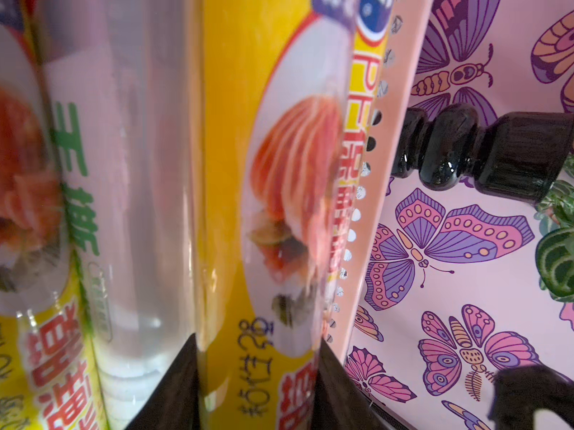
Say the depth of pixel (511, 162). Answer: 0.282 m.
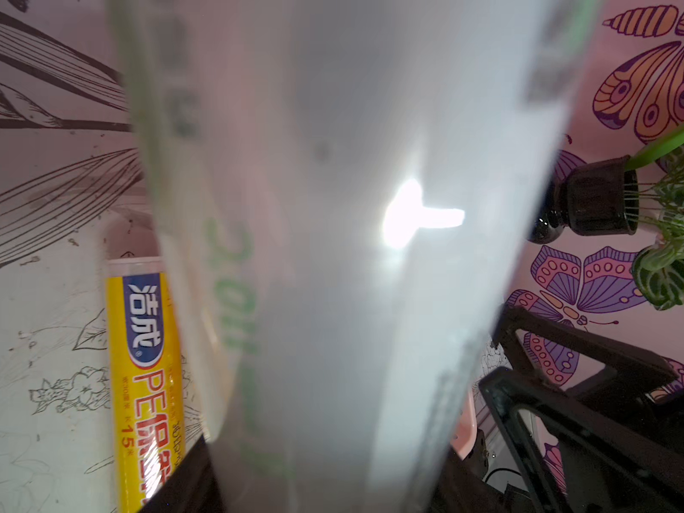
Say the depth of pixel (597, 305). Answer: 0.504 m.
